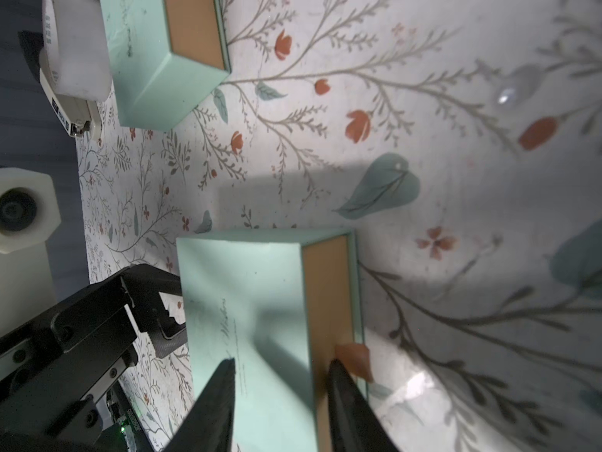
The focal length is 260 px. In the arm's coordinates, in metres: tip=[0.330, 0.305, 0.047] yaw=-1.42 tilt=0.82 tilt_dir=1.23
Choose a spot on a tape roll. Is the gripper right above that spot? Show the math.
Tape roll: pixel (74, 33)
Going straight down, the gripper lands at: (284, 375)
Offset right in the picture ~ -0.273 m
Offset up in the picture ~ 0.208 m
Picture right, in the arm's axes = (cos(yaw), sin(yaw)) = (cos(-1.42), sin(-1.42)) = (0.150, -0.989)
Picture up, in the arm's axes = (-sin(yaw), cos(yaw)) = (0.989, 0.150)
Move = offset right * picture right + offset up * picture up = -0.273 * (0.150, -0.989) + 0.208 * (0.989, 0.150) = (0.165, 0.301) m
Target = tip + move = (0.330, 0.305) + (0.165, 0.301) = (0.495, 0.606) m
Length of the move = sqrt(0.165**2 + 0.301**2) = 0.343 m
Lined up (within 0.02 m)? 0.343 >= 0.02, so no
